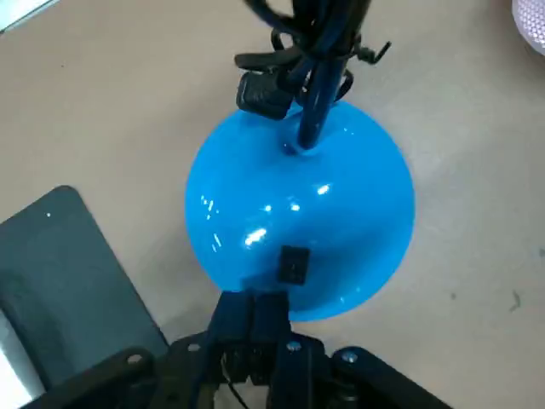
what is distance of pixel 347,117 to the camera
It's 20.0cm away.
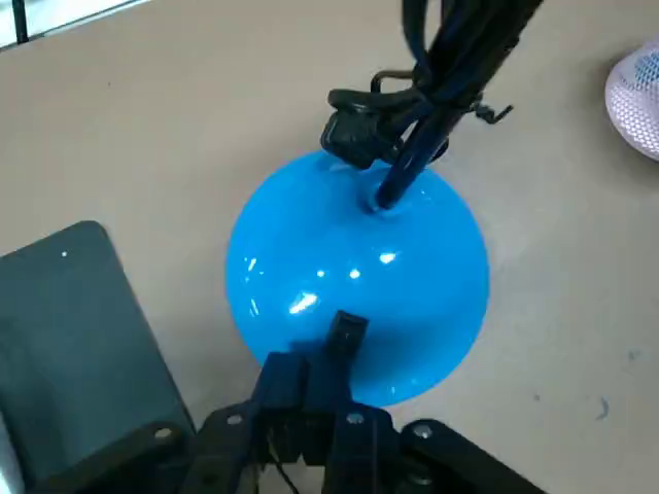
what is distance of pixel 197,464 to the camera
It's 8.0cm away.
